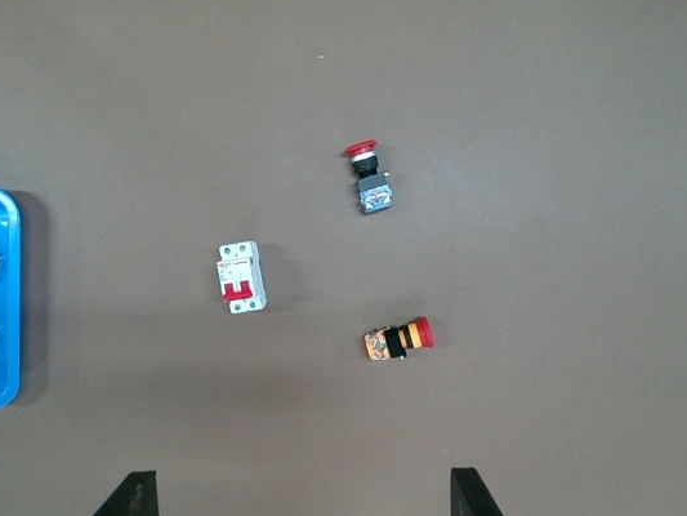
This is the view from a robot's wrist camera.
Measured against the claw, the white circuit breaker lies left.
In the wrist camera image, the vertical offset of the white circuit breaker from the gripper's pointing line is 1.6 inches up.
Depth-wise, along the approach, the white circuit breaker lies in front of the fingers by 15.0 inches.
